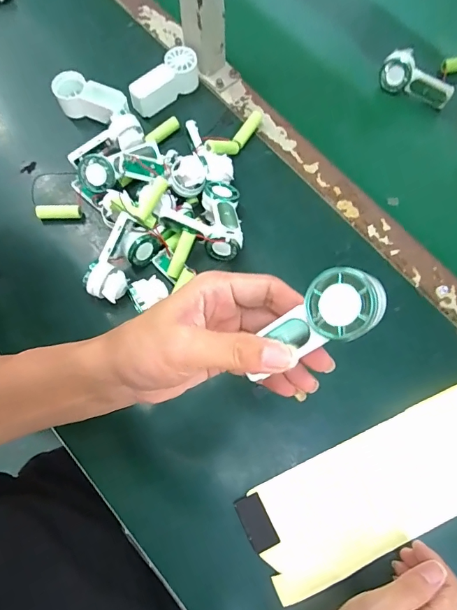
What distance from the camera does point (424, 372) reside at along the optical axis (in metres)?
0.432

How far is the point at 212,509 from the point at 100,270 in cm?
27.3

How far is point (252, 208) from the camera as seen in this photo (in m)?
0.524

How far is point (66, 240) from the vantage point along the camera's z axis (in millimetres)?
518

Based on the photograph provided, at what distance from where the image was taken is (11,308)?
483 millimetres

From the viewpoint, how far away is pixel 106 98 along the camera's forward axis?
0.547 meters

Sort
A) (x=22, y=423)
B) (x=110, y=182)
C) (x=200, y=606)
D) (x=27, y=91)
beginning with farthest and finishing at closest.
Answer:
(x=27, y=91) → (x=110, y=182) → (x=200, y=606) → (x=22, y=423)

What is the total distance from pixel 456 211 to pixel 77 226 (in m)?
0.492

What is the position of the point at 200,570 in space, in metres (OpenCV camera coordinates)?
(-0.026, 0.256, 0.367)

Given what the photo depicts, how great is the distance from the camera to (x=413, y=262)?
487 mm

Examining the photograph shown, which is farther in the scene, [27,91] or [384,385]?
[27,91]

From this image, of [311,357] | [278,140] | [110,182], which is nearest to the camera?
[311,357]

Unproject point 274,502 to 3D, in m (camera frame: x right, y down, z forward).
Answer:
(0.045, 0.195, 0.384)

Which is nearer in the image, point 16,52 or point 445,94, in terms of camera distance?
point 445,94

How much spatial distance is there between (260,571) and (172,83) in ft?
1.886

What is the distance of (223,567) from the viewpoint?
14.34 inches

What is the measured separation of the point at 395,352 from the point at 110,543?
1.134ft

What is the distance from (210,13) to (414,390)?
19.57 inches

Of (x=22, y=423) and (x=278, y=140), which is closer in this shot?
(x=22, y=423)

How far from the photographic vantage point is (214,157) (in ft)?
1.663

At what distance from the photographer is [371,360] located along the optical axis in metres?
0.437

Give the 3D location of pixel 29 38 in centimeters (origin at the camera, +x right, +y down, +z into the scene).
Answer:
(-29.7, -38.9, 67.9)

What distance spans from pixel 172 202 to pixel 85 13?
15.56 inches
